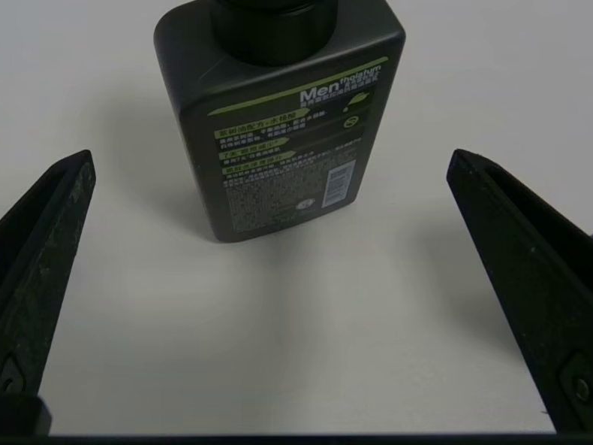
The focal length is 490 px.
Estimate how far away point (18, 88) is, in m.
0.27
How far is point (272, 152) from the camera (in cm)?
14.9
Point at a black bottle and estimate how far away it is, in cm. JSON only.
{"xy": [279, 49], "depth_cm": 11.6}
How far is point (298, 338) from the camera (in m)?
0.19
